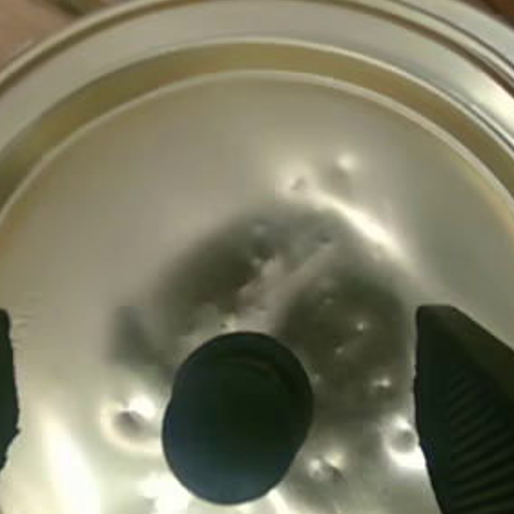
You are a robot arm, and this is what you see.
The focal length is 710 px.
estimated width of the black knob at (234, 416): 1 in
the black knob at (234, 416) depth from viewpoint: 5 in
